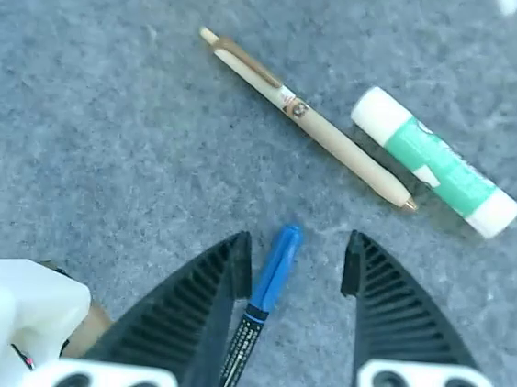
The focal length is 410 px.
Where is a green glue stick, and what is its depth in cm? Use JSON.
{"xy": [470, 193], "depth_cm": 17.2}
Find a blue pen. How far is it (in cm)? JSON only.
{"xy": [281, 258], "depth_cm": 19.1}
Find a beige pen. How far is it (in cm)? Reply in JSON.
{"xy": [320, 129], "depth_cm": 19.9}
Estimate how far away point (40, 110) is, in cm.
23.6
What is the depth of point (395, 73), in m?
0.207
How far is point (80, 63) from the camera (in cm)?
23.8
